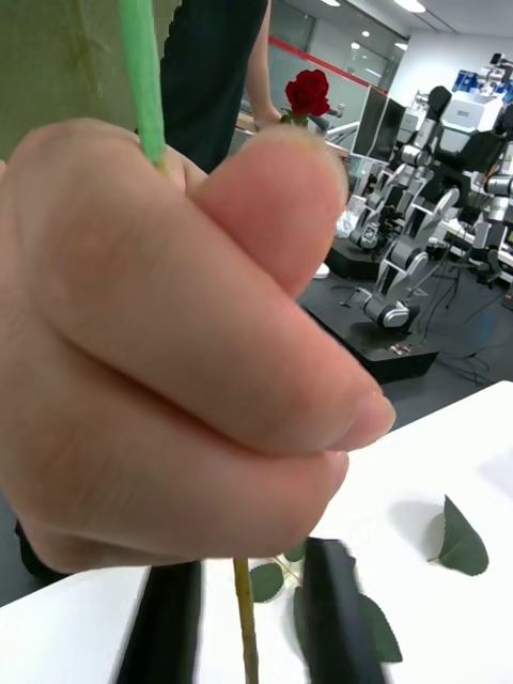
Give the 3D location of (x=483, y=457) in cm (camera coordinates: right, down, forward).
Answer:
(37.0, 18.7, 67.1)

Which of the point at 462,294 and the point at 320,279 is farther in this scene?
the point at 462,294

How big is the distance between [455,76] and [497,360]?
4.578m

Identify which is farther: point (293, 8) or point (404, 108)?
point (293, 8)

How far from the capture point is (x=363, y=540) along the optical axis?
0.462m

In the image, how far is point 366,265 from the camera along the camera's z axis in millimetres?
3675

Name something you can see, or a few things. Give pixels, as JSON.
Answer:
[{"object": "green stem", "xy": [144, 87]}, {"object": "red rose", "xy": [308, 93]}]

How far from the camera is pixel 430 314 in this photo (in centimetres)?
337.8

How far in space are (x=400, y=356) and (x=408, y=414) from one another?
33.0 centimetres

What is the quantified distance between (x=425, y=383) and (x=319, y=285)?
120.6 centimetres

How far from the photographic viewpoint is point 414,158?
7.127 feet

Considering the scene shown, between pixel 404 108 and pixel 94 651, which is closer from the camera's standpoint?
pixel 94 651

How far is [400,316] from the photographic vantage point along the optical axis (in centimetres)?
244.2

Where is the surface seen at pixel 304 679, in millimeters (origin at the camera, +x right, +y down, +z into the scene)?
(39, 267, 328)

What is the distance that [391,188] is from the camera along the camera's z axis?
2319 mm

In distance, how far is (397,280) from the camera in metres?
2.282

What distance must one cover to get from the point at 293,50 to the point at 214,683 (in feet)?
23.859

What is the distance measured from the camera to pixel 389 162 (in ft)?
11.311
